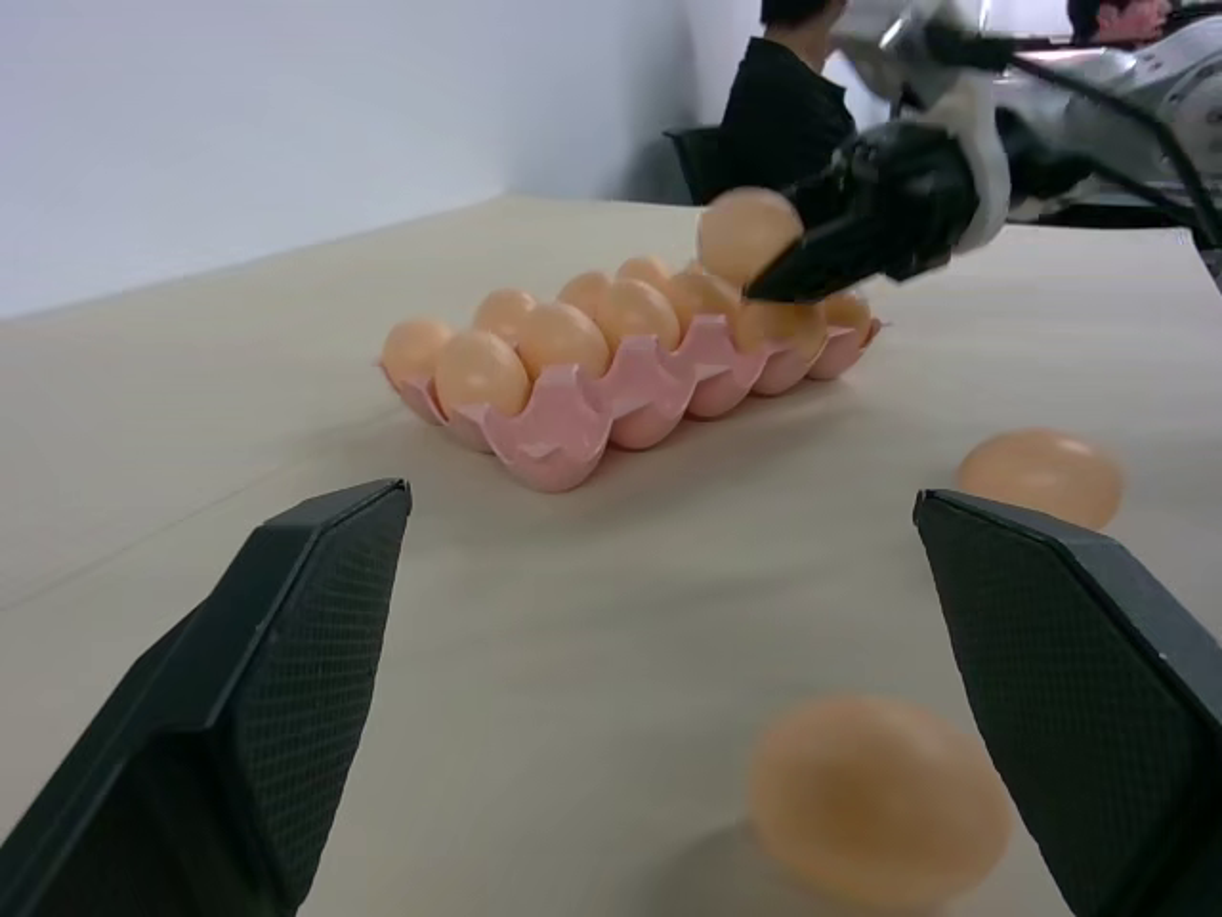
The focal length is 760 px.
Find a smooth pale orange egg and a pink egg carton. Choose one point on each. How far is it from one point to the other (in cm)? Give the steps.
Smooth pale orange egg: pixel (562, 335), depth: about 31.6 cm
Pink egg carton: pixel (579, 415), depth: about 28.9 cm
Gap in the image plane: about 3.6 cm
Depth gap = 31.6 - 28.9 = 2.7 cm
Total distance = sqrt(gap in the image plane^2 + depth gap^2) = sqrt(3.6^2 + 2.7^2) = 4.5 cm
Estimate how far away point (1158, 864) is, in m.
0.06
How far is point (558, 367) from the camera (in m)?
0.30
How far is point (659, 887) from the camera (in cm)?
14.6
